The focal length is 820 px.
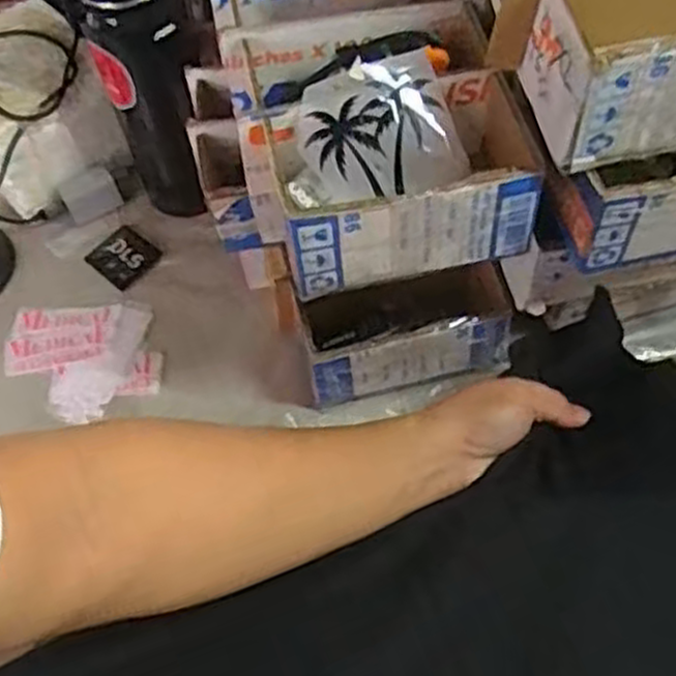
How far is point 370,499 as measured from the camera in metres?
0.456

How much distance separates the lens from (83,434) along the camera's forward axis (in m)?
0.374

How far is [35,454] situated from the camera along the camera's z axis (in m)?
0.351

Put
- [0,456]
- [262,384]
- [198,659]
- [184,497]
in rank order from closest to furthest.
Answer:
[0,456]
[184,497]
[198,659]
[262,384]

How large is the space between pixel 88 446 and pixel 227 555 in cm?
8.6

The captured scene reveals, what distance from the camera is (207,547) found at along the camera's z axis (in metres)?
0.388

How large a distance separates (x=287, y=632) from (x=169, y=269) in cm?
39.8

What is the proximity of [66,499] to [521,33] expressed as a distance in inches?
13.79

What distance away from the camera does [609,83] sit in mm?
404

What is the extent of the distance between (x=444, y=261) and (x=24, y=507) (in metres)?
0.283

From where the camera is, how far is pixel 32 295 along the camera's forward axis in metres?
0.754

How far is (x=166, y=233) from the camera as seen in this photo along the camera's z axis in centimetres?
77.9

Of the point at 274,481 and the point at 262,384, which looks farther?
the point at 262,384

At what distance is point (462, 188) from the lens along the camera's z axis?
0.465 m

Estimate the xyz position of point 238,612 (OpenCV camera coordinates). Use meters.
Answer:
(-0.055, 0.152, 0.456)

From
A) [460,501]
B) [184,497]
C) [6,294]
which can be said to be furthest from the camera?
[6,294]

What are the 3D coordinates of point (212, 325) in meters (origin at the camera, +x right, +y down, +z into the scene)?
(-0.111, -0.011, 0.736)

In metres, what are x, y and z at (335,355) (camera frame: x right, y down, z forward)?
(-0.001, 0.013, 0.601)

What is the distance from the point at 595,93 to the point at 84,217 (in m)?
0.527

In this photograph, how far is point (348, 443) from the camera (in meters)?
0.453

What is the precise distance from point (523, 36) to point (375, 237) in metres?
0.144

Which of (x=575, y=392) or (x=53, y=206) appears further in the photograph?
(x=53, y=206)

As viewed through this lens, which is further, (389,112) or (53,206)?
(53,206)
